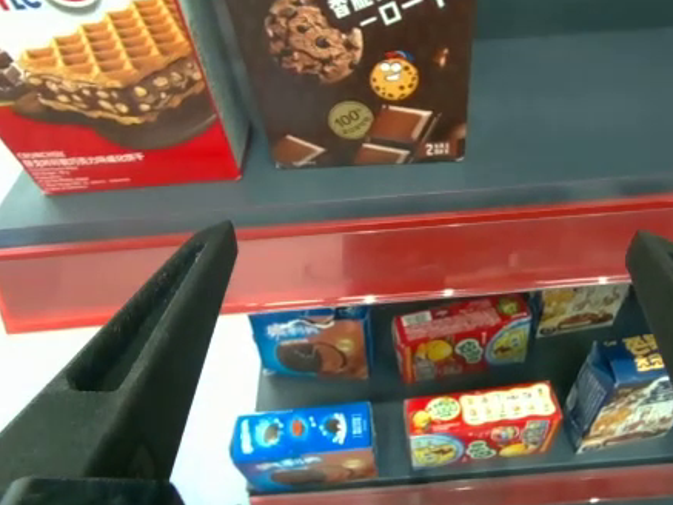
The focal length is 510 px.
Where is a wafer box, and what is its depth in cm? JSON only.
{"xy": [85, 82], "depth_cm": 18.7}
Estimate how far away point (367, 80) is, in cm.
19.5
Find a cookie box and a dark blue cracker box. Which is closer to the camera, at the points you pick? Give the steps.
Cookie box: pixel (481, 425), depth ≈ 46.0 cm
Dark blue cracker box: pixel (314, 342), depth ≈ 54.1 cm
Compare the depths: 46.0 < 54.1
Closer to the camera: cookie box
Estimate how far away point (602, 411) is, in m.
0.448
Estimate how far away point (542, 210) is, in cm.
21.3
